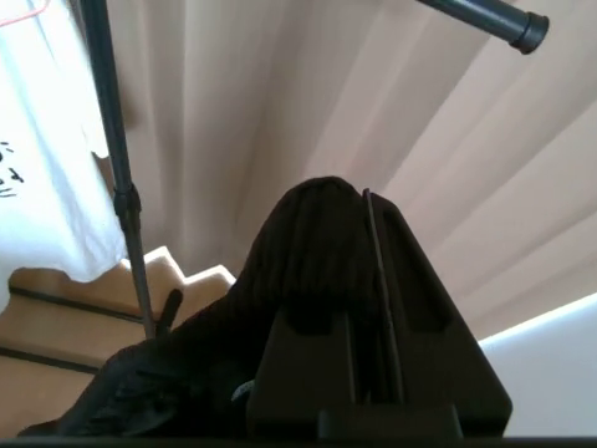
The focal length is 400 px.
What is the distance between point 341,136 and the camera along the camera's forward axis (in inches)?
28.51

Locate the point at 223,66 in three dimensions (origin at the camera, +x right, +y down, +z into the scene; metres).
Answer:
(-0.118, -0.249, 0.649)

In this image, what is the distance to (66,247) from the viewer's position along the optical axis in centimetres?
84.9

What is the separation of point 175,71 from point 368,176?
38.8 cm

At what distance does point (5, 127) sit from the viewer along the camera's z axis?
1.943 ft

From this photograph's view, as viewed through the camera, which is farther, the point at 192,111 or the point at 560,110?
the point at 192,111

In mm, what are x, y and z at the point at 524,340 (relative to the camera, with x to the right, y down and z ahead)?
(675, 348, 1169)

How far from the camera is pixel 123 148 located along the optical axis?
1.470ft

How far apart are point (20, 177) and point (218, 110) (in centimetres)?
33.7

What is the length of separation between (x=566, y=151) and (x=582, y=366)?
0.63 m

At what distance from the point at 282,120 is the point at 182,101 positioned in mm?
177

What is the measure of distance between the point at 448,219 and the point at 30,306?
115.3 centimetres

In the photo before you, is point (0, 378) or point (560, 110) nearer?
point (560, 110)

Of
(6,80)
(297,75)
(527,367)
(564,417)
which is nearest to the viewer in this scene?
(6,80)

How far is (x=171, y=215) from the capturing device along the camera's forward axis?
106.3cm

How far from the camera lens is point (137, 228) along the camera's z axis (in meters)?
0.58

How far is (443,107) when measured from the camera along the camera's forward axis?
620mm

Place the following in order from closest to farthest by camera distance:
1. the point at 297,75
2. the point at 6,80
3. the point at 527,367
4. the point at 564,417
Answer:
the point at 6,80 < the point at 297,75 < the point at 564,417 < the point at 527,367

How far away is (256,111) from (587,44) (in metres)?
0.52

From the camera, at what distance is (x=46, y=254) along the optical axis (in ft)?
2.86

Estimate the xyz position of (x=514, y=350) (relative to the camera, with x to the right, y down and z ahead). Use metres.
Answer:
(0.660, 0.386, 1.197)

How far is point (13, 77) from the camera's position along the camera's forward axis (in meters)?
0.54

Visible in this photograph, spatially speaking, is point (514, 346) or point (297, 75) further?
point (514, 346)
